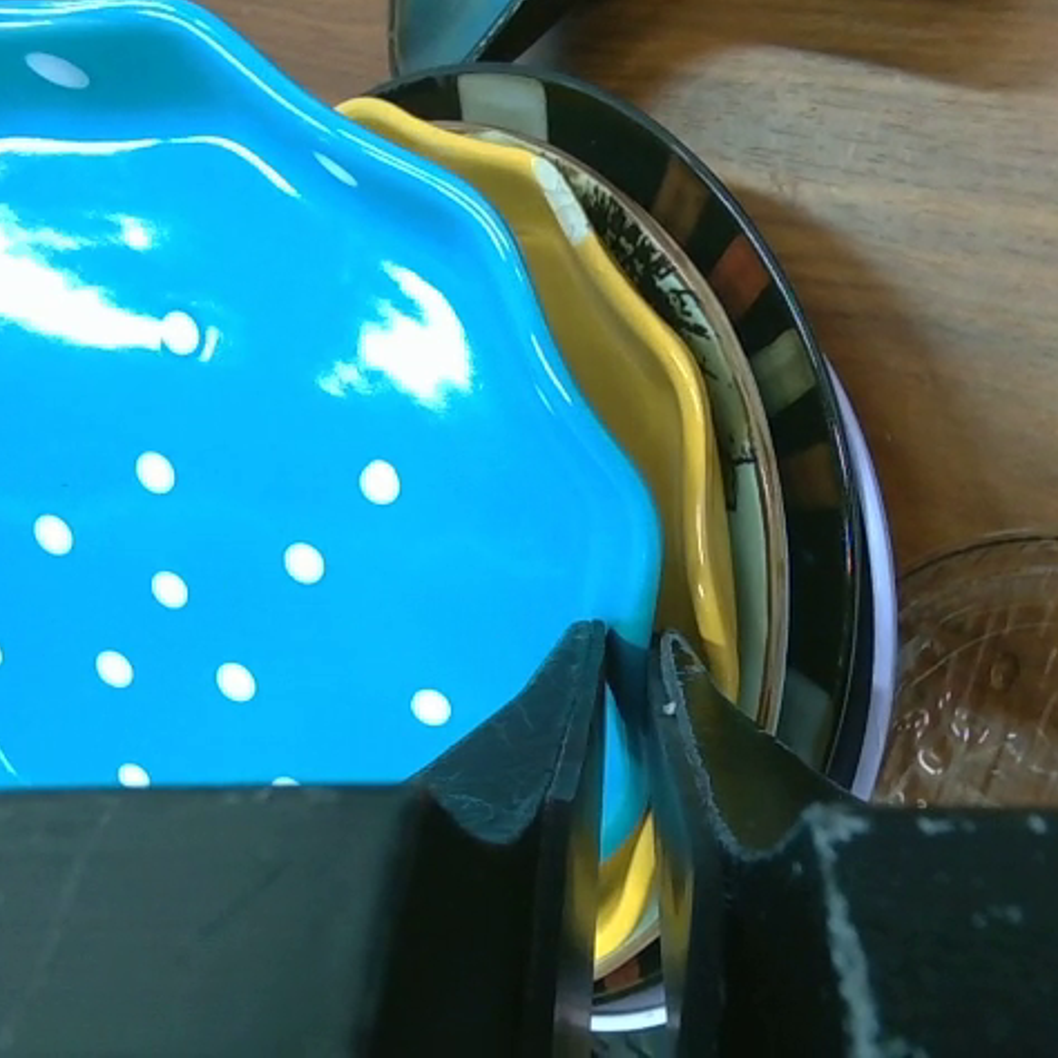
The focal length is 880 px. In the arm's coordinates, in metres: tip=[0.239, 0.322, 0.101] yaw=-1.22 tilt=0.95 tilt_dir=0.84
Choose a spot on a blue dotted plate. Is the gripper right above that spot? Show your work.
Blue dotted plate: pixel (266, 489)
Spot straight below the gripper: (818, 584)
Gap right in the picture ≈ -0.061 m
Gap up in the picture ≈ 0.025 m
Picture right, in the arm's axes = (cos(yaw), sin(yaw)) = (cos(-1.22), sin(-1.22)) = (0.344, -0.939)
Picture up, in the arm's axes = (-sin(yaw), cos(yaw)) = (0.939, 0.344)
Move = gap right × picture right + gap up × picture up = -0.061 × (0.344, -0.939) + 0.025 × (0.939, 0.344) = (0.002, 0.066) m
Target = tip + move = (0.239, 0.322) + (0.002, 0.066) = (0.241, 0.388) m
Length of the move = √(0.002² + 0.066²) = 0.066 m
Lined up (within 0.02 m)? 0.066 ≥ 0.02, so no
